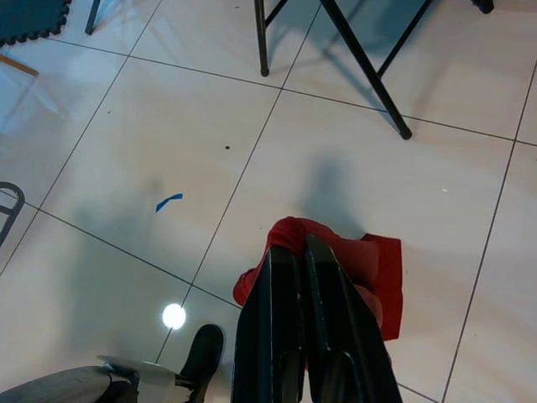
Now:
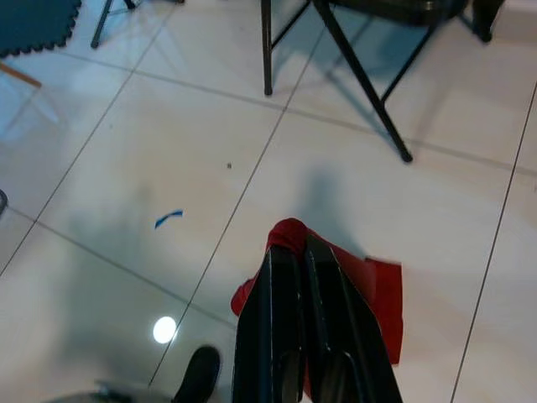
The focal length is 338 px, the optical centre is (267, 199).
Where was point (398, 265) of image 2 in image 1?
[398, 240]
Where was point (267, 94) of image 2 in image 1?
[263, 74]
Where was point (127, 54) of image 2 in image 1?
[122, 39]
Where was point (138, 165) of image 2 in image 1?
[137, 151]
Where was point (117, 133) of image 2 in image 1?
[115, 119]
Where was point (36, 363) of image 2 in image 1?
[47, 345]
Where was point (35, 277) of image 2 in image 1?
[41, 263]
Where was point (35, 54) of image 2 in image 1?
[31, 43]
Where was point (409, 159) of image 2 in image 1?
[409, 136]
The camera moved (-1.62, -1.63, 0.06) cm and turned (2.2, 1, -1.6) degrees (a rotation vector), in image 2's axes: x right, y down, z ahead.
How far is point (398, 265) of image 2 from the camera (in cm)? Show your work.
In image 1: (398, 240)
Lens distortion: small
Without the rotation = (398, 240) rotated by (-2.2, -1, 1.6) degrees = (391, 256)
Shift in y = 256 - 265 = -9 px, too small to triangulate
Estimated depth ≈ 70.4 cm
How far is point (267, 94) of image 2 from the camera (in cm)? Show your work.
In image 1: (263, 74)
Lens distortion: small
Without the rotation = (263, 74) rotated by (-2.2, -1, 1.6) degrees = (260, 88)
Shift in x = 260 - 267 = -7 px, too small to triangulate
Estimated depth ≈ 94.6 cm
